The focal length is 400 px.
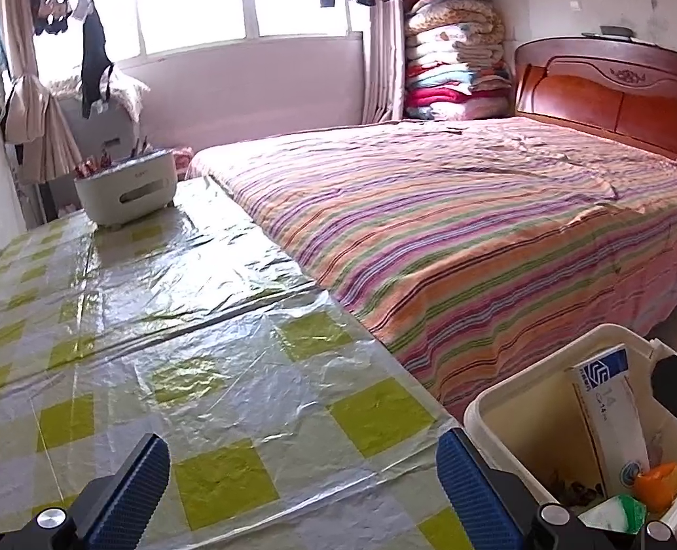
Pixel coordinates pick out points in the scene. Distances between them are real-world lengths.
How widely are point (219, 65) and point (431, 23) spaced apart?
4.882 ft

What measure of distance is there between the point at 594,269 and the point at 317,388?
0.535 m

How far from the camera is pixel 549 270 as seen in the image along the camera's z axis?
1.714 feet

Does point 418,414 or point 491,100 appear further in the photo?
point 491,100

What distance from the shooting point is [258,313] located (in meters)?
0.391

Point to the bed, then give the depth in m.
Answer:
(485, 236), 0.511 m

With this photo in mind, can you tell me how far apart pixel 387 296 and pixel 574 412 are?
22.5 cm

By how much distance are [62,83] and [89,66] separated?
252mm

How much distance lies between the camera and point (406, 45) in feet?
8.727

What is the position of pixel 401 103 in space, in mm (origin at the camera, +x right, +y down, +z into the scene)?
(480, -1272, 2769)

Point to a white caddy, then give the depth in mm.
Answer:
(126,190), 695 mm

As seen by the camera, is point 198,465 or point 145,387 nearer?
point 198,465

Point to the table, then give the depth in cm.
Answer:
(145, 355), 33.7 cm

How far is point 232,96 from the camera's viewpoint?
255.8 cm

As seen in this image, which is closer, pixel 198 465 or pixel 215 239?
pixel 198 465

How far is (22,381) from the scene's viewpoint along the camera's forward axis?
0.305 metres

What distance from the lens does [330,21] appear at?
2660 millimetres

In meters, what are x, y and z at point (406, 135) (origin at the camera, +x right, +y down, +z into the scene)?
(0.257, -0.519, 1.415)

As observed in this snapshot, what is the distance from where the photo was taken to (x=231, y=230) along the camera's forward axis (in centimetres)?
61.9

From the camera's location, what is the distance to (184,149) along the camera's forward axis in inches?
90.89
